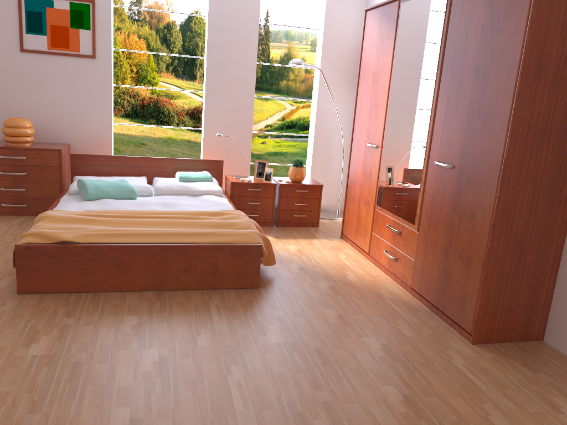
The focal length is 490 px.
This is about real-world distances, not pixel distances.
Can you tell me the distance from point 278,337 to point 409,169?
4.94 feet

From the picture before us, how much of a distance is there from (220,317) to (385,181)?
1677 mm

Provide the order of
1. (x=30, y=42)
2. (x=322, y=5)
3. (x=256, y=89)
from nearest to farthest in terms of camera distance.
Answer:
(x=30, y=42)
(x=322, y=5)
(x=256, y=89)

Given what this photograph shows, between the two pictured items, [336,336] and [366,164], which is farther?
[366,164]

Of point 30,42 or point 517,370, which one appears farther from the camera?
point 30,42

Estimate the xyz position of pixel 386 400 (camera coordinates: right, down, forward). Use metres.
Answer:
(0.44, 0.80, 2.10)

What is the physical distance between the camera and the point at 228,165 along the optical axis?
5201 mm

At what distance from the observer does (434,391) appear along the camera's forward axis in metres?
2.19

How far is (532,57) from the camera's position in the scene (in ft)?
7.64

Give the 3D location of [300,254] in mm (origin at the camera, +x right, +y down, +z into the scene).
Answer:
(141, 338, 3971)

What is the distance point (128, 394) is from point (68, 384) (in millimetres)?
259

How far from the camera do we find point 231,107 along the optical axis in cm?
506

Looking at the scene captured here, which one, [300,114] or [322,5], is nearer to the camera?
[322,5]

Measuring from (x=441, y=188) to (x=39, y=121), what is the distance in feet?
12.3

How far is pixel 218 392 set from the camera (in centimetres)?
206

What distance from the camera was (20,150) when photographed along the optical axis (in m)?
4.30

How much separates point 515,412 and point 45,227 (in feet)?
9.03

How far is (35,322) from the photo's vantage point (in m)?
2.53

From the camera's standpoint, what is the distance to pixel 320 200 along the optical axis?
4797 millimetres

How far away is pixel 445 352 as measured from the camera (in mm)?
2547

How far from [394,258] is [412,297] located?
1.18 ft

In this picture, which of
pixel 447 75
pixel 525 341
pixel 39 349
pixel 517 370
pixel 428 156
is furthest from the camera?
pixel 428 156

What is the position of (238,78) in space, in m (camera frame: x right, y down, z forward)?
(-0.46, -1.36, 5.01)
